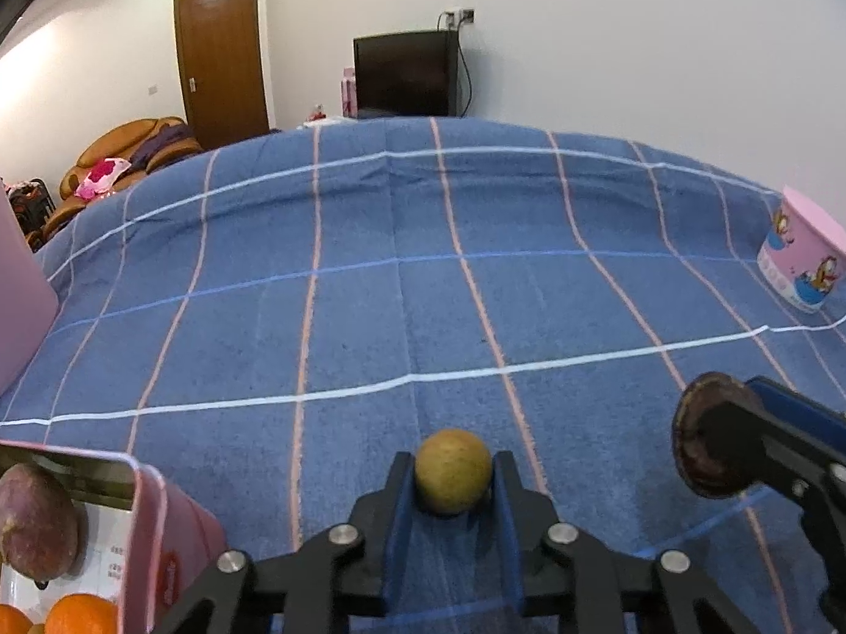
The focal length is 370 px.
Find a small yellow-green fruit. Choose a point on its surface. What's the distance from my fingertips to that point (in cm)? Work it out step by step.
Where the fingertips would meet: pixel (453, 466), depth ≈ 13.1 cm
Small yellow-green fruit: pixel (452, 465), depth ≈ 10.5 cm
Ahead = object depth - fingertip depth = 10.5 - 13.1 = -2.6 cm
Right of the fingertips ≈ 0.0 cm
Down from the fingertips ≈ -0.7 cm
Total distance = √(ahead² + right² + down²) = √((-2.6)² + 0.0² + (-0.7)²) = 2.7 cm
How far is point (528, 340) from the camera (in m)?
0.175
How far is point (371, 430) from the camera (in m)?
0.139
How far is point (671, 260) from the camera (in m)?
0.238
